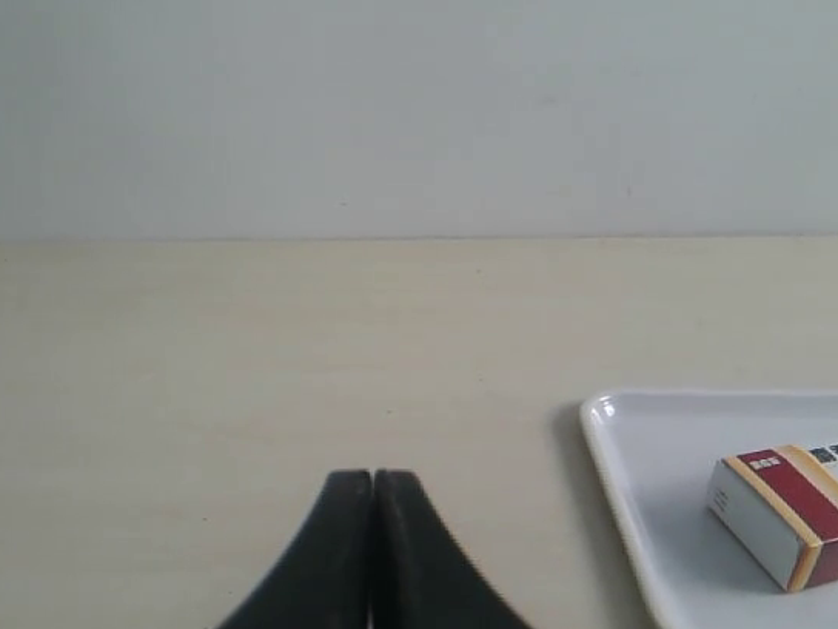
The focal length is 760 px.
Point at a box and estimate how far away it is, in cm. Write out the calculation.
Position in the image: (792, 518)
Edge pixels: (785, 445), (798, 590)
Apparent span = sqrt((798 - 785)^2 + (590 - 445)^2) = 146 px
Physical span ≈ 6.5 cm
Distance = focal length * physical span / apparent span = 760 * 6.5 / 146 = 33.8 cm
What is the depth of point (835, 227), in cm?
68.8
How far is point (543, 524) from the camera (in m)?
0.378
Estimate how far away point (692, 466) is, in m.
0.412
